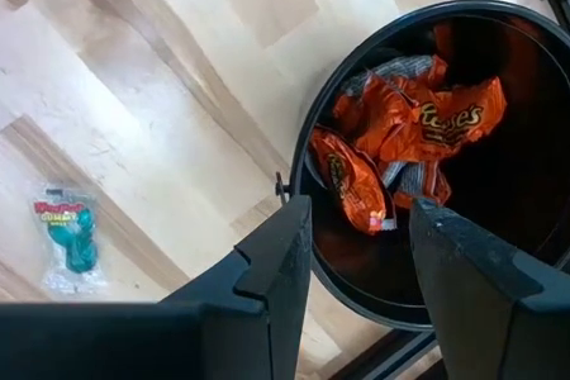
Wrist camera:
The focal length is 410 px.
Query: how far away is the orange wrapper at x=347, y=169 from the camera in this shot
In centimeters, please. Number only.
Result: 23.7
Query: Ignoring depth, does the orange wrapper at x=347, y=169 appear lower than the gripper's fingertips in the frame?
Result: no
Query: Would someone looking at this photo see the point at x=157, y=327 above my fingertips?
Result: no
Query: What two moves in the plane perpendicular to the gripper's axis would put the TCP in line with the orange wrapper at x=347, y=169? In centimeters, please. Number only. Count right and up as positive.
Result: (-0.1, -3.8)
